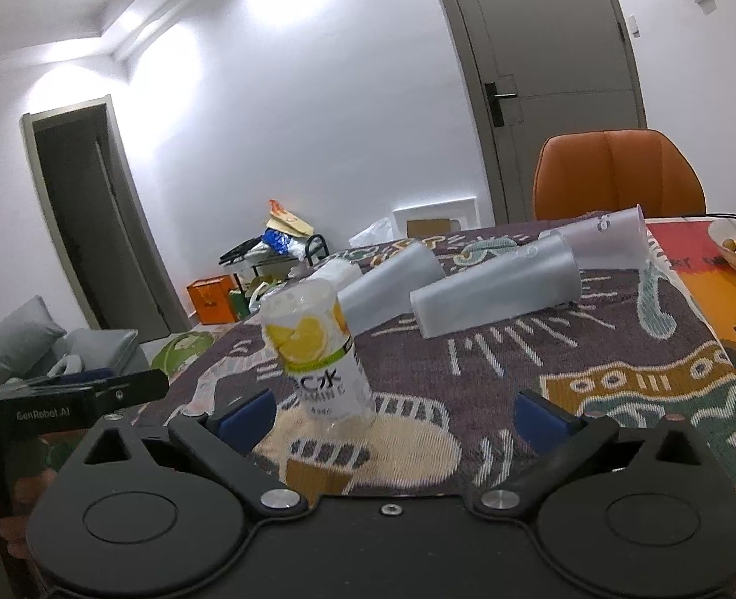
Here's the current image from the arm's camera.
Along the viewing direction, how far away is the point at (635,283)?
=> 0.371 m
Which is farther away in this picture, the point at (303,70) or the point at (569,286)?
=> the point at (303,70)
the depth at the point at (409,394)?
=> 0.341 m
